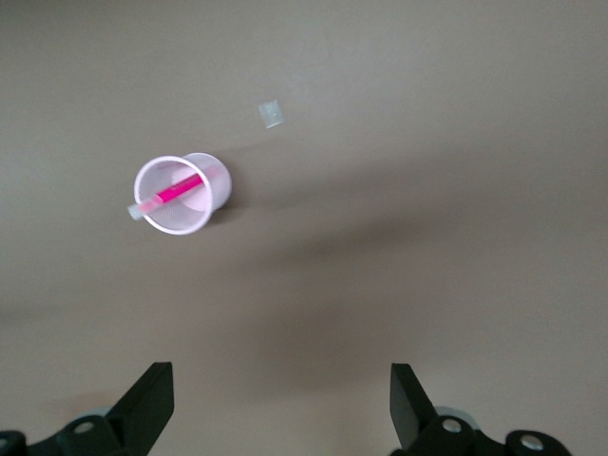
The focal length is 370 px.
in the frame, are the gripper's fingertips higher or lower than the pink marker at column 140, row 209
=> lower
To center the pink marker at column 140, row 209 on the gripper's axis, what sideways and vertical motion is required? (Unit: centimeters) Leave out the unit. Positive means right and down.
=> [-17.8, -6.6]
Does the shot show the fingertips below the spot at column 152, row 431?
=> no
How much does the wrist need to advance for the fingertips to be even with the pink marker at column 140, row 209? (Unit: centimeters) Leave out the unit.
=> 25.6
